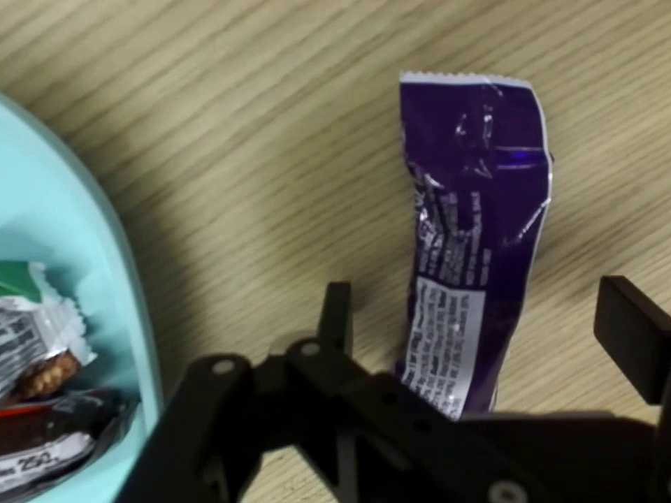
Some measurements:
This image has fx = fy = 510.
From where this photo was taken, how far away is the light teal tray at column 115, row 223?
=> Around 0.147 meters.
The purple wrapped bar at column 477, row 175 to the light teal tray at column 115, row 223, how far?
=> Roughly 0.099 meters.
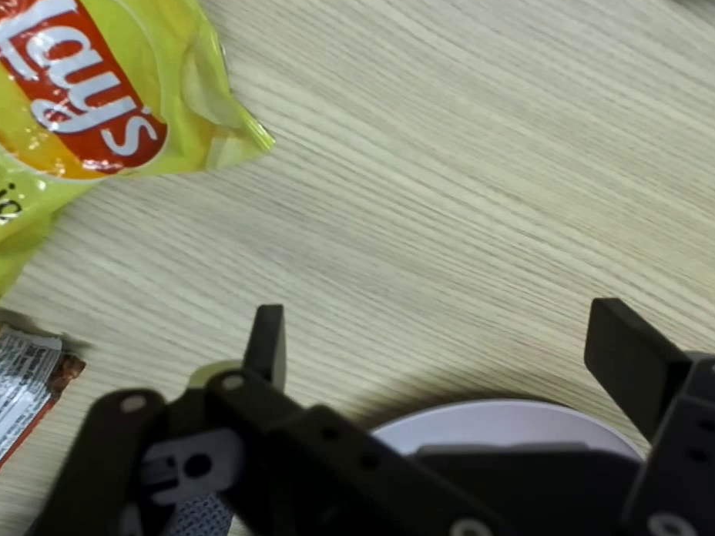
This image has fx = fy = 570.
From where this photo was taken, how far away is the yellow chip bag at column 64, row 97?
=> Around 0.163 meters.
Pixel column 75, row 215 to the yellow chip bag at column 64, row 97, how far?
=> Roughly 0.087 meters.
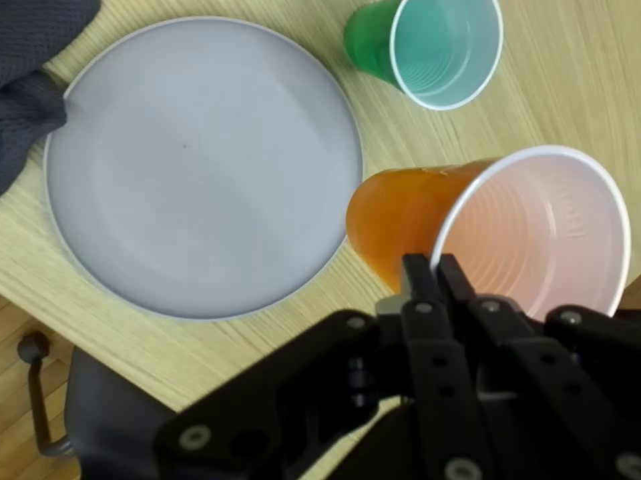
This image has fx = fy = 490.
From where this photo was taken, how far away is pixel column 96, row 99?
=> Around 0.373 meters.
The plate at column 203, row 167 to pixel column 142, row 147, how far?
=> Roughly 0.050 meters.
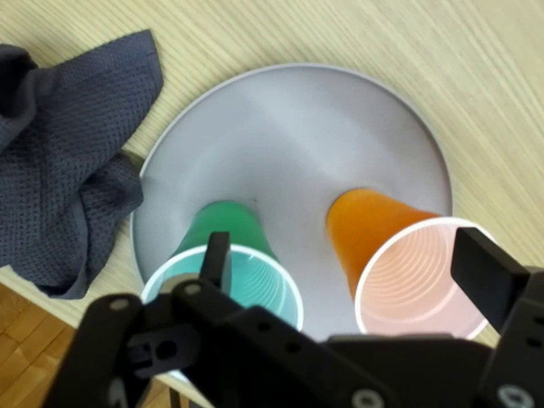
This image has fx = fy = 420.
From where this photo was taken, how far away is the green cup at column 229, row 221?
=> Around 0.272 meters.
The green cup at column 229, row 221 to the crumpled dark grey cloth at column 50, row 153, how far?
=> Roughly 0.128 meters.
